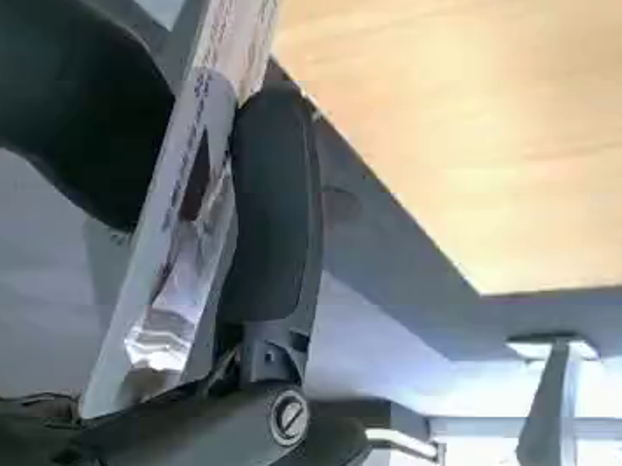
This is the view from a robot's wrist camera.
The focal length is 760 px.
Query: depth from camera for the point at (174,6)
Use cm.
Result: 144.5 cm
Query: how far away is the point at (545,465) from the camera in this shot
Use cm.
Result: 346.4 cm
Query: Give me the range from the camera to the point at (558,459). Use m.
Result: 3.448 m
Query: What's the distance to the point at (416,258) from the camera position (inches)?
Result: 112.3 in
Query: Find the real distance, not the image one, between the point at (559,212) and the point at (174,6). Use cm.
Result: 114.1 cm
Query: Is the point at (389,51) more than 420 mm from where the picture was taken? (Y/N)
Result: N
